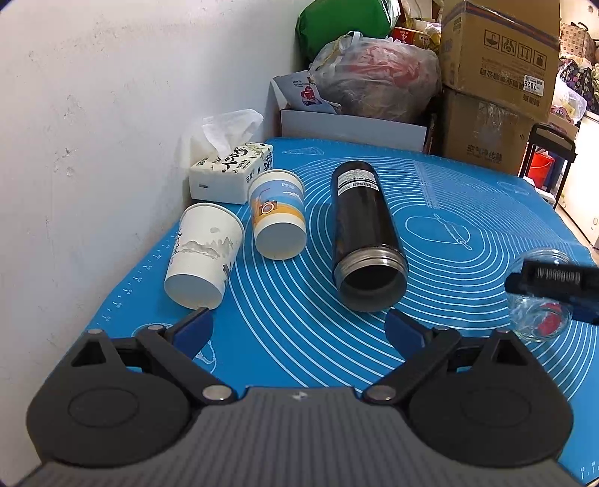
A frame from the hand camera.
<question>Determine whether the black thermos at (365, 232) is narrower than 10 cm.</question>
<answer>yes</answer>
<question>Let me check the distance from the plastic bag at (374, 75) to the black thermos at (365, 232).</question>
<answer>55.6 cm</answer>
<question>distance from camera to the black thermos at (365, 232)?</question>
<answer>22.6 cm</answer>
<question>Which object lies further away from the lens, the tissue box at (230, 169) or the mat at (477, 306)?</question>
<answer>the tissue box</answer>
